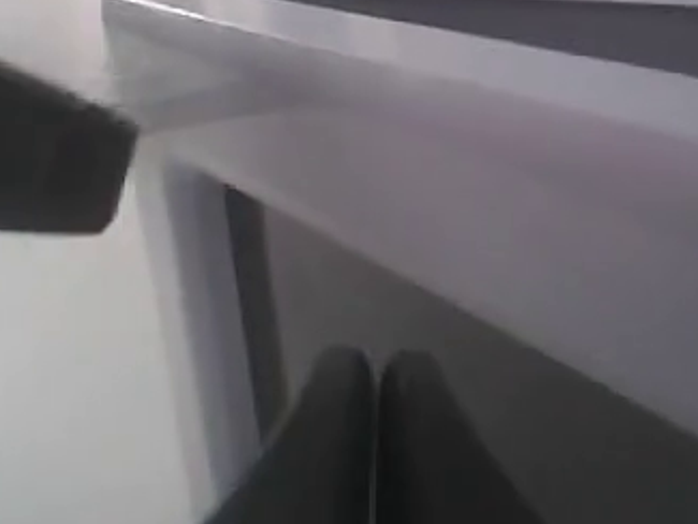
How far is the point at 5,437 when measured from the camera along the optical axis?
565 mm

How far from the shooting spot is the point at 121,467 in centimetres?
53.3

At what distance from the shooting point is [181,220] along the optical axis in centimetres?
38.1

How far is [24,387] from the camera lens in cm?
60.6

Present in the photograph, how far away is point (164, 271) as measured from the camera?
391mm

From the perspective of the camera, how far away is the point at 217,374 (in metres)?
0.410

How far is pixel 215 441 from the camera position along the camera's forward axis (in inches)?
16.49

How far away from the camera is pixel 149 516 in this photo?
499mm

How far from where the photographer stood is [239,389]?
415mm
